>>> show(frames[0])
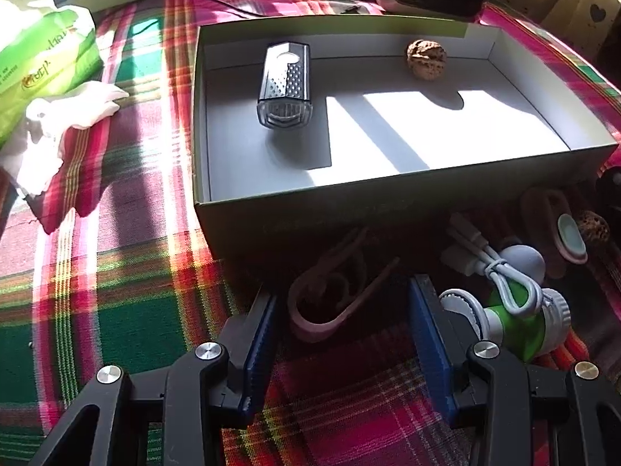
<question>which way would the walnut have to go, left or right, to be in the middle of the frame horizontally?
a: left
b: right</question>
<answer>a</answer>
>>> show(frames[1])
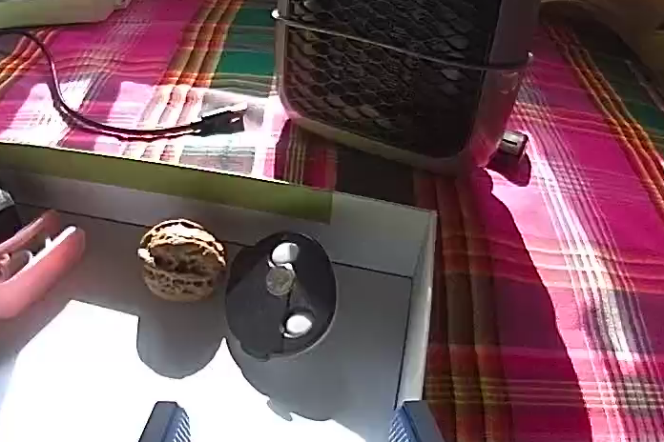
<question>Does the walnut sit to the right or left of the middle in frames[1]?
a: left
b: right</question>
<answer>a</answer>
